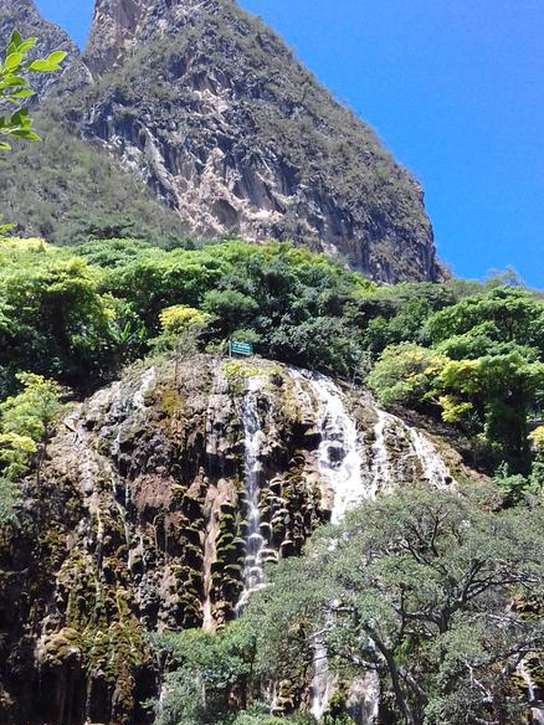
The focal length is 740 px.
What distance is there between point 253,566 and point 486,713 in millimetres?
5652

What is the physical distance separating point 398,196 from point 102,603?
192 ft

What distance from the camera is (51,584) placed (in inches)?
573

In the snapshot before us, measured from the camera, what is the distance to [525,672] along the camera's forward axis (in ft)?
40.3

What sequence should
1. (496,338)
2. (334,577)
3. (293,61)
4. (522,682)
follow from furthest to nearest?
(293,61) → (496,338) → (522,682) → (334,577)

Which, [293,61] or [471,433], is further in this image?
[293,61]

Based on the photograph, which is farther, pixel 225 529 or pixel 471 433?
pixel 471 433

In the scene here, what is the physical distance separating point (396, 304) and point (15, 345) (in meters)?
13.9

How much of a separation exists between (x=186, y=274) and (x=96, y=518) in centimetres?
1044

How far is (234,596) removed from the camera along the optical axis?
47.7ft

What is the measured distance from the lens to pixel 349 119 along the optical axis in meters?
71.3

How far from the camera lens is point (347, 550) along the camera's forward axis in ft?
34.3

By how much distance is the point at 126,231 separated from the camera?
114ft

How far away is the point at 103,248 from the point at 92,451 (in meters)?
13.7

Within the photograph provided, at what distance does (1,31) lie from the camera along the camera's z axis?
73.8 meters

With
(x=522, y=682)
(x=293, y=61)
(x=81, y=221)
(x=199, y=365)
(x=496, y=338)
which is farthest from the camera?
(x=293, y=61)

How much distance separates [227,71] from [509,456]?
174ft

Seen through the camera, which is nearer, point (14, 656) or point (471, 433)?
point (14, 656)

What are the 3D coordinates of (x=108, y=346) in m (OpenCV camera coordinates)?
(-4.77, -0.46, 21.89)

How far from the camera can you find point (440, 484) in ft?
55.4

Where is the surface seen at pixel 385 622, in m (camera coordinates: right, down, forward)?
(1.47, 3.35, 9.59)

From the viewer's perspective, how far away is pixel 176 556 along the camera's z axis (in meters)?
15.2

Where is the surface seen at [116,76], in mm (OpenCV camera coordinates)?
(-13289, -24447, 63552)
